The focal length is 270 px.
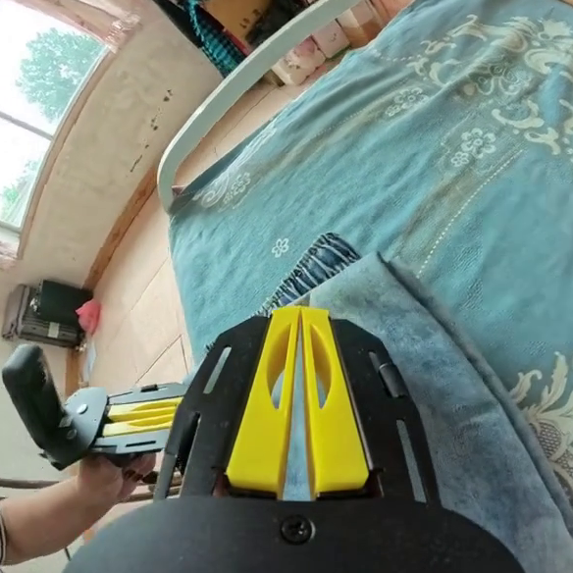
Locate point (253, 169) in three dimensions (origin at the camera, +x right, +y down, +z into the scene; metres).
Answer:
(-0.058, -0.206, 0.461)

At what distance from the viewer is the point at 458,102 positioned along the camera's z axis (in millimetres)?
265

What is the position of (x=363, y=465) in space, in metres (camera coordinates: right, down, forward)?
(0.019, 0.044, 0.057)

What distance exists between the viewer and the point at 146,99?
2.190 m

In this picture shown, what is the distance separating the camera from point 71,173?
2.369 metres

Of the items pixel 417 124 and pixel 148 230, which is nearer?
pixel 417 124

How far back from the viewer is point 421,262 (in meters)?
0.254

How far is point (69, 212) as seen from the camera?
267.1 centimetres

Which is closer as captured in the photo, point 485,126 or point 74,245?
point 485,126

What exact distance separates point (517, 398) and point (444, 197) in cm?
20.8

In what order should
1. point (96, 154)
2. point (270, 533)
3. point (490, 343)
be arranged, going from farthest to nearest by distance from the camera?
point (96, 154), point (490, 343), point (270, 533)

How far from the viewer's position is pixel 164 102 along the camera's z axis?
7.507 feet

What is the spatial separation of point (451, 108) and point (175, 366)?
173.5 centimetres

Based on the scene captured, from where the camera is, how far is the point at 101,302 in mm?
3104

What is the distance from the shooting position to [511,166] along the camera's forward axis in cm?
21.5

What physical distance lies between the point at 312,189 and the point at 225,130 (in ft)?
7.846

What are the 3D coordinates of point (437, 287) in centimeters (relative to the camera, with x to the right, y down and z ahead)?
(14.2, -0.1, 23.7)

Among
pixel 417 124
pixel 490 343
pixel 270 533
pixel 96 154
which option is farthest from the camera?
pixel 96 154

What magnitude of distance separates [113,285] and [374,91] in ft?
11.137

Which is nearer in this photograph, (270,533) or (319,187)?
(270,533)

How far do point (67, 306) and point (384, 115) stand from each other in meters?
4.331

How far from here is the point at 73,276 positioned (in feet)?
10.779

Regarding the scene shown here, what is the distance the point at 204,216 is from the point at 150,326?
1.753m
